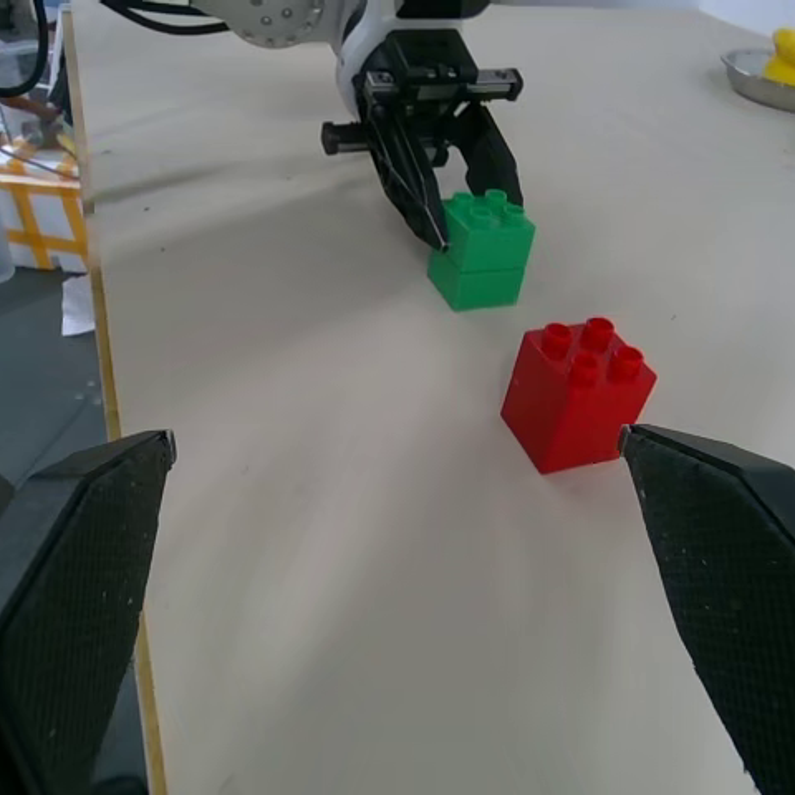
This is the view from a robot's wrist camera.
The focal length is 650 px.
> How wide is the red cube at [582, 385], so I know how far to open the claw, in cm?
I'd put it at 5.2cm.
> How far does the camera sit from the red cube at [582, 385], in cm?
Looks like 19.4cm.
